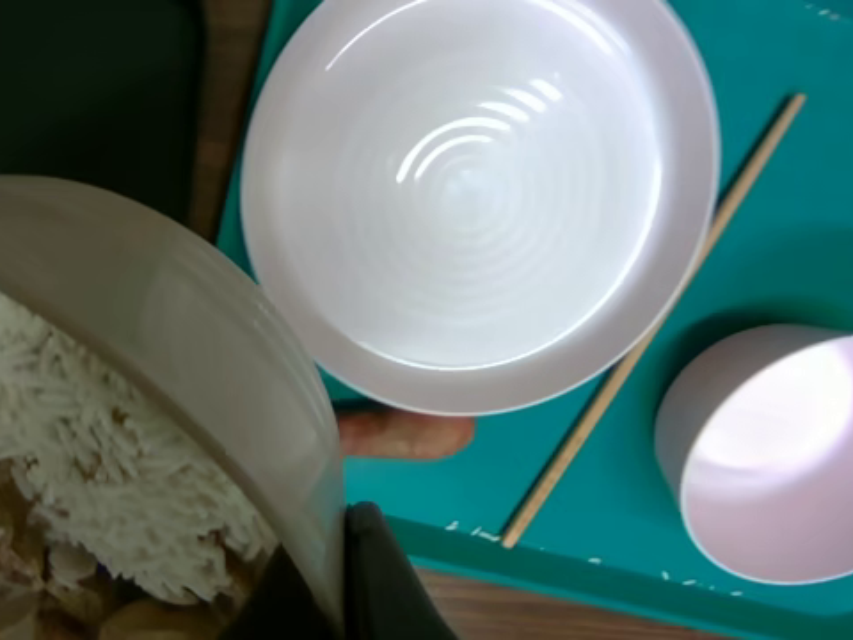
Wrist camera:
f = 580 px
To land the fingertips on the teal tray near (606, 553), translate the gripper 6 inches right, 7 inches down and 6 inches forward.
